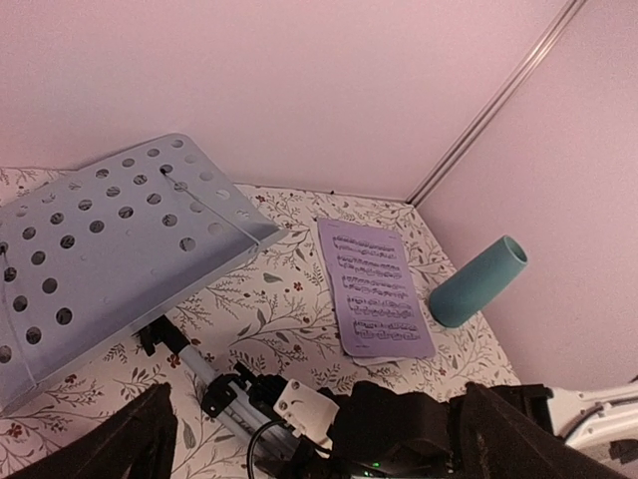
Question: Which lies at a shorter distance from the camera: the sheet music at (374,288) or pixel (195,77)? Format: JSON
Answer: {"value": "pixel (195,77)"}

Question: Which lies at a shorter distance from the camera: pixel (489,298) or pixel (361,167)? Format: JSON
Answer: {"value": "pixel (489,298)"}

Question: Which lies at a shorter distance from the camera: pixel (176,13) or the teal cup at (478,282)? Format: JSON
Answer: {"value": "pixel (176,13)"}

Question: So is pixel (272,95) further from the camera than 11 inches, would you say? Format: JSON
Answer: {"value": true}

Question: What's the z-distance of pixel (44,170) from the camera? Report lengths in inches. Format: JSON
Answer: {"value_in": 16.4}

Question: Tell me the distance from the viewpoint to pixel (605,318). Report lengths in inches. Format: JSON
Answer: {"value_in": 21.8}

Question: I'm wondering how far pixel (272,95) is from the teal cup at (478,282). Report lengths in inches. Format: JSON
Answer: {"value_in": 19.7}

